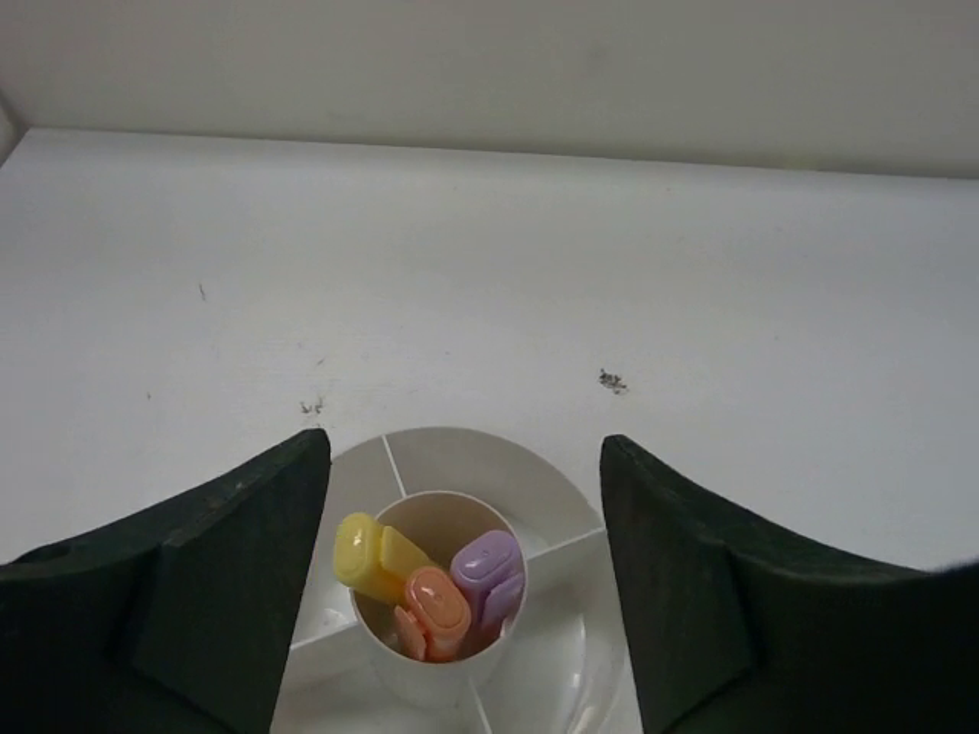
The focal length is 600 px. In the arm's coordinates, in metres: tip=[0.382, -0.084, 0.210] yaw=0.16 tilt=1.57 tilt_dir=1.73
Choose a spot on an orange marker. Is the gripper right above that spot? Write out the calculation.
Orange marker: at (433, 626)
Where the gripper would land: (448, 559)
Offset right in the image ≈ -0.004 m
Offset up in the image ≈ -0.024 m
Image right, in the arm's axes = (cos(yaw), sin(yaw)) = (cos(0.16), sin(0.16)) = (0.987, 0.159)
Image up, in the arm's axes = (-sin(yaw), cos(yaw)) = (-0.159, 0.987)
Move = offset right × image right + offset up × image up = -0.004 × (0.987, 0.159) + (-0.024) × (-0.159, 0.987) = (0.000, -0.024) m
New position = tip + move = (0.382, -0.084) + (0.000, -0.024) = (0.382, -0.108) m
Length of the move = √(0.000² + (-0.024)²) = 0.024 m
Lined up (within 0.02 m)? 0.024 ≥ 0.02, so no
